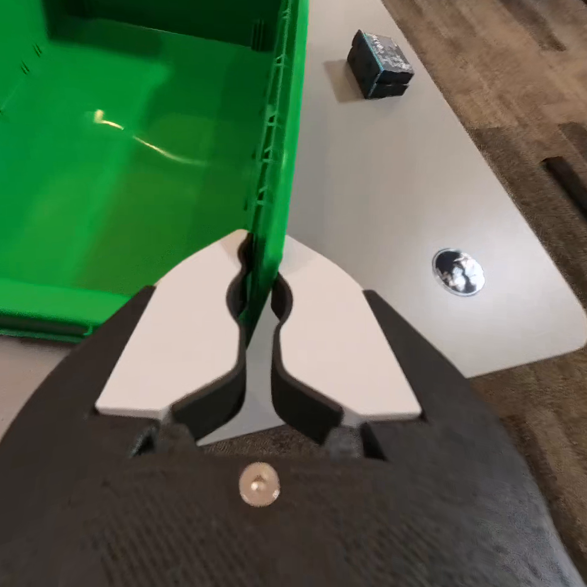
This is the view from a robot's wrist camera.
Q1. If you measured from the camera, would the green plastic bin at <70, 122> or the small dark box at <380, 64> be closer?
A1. The green plastic bin.

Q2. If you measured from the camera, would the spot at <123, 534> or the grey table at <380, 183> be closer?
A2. The spot at <123, 534>.

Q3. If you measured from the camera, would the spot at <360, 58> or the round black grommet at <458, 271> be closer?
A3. The round black grommet at <458, 271>.

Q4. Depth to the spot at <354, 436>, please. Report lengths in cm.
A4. 6.6 centimetres.

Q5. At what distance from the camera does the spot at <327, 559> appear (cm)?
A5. 4.9 centimetres.

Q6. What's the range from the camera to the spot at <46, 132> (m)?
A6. 0.206 metres.

